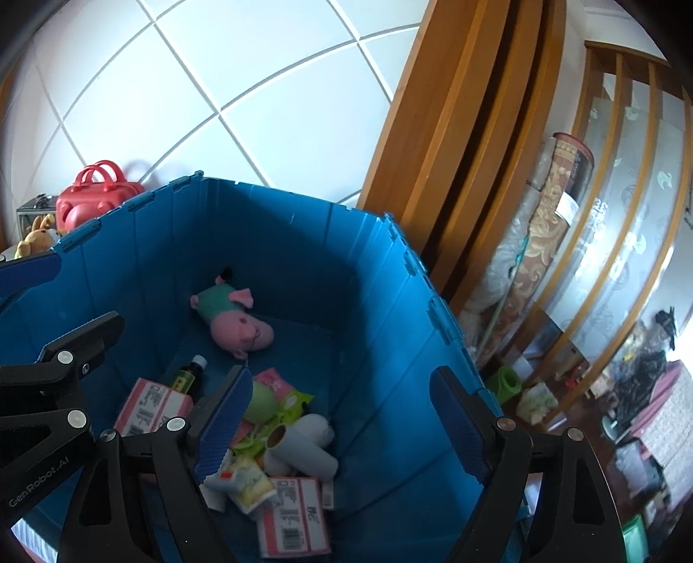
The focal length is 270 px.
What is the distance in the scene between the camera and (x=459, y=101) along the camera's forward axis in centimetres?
43.9

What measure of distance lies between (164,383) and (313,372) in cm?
27.9

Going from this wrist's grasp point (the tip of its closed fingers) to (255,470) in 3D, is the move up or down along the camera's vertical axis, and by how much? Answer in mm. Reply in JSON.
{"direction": "down", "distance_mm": 183}

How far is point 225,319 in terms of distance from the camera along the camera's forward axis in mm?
451

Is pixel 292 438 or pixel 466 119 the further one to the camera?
pixel 466 119

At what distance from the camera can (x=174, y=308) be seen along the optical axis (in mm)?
406

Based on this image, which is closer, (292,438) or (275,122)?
(292,438)

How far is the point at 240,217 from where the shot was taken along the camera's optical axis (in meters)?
0.468

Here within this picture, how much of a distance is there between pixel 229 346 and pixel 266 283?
0.529 ft

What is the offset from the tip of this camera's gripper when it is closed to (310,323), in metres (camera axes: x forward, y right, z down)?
(0.471, -0.072, 0.028)

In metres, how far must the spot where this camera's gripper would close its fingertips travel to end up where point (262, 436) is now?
0.298

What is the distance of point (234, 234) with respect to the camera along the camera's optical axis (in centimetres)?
48.4

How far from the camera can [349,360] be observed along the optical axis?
16.54 inches

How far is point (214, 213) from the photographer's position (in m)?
0.451

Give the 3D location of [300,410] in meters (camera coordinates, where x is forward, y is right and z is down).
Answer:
(0.397, -0.065, 0.185)

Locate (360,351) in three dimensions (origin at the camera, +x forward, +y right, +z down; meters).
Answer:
(0.388, 0.028, 0.083)

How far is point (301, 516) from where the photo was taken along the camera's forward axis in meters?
0.242

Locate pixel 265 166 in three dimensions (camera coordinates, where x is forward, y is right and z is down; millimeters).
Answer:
(662, -211, -358)

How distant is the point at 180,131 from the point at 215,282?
0.406 metres

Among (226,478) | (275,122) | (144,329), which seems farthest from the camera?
(275,122)

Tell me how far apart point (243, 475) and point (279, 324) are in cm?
34.8

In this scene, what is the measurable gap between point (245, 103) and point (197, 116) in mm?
128

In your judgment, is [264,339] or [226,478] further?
[264,339]

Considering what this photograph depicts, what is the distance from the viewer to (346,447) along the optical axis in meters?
0.320

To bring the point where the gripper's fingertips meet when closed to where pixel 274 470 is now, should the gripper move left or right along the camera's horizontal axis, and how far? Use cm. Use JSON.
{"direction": "left", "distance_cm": 9.0}

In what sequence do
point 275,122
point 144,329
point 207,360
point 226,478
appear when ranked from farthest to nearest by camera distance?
point 275,122 > point 207,360 > point 144,329 > point 226,478

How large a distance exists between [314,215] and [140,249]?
30.4 cm
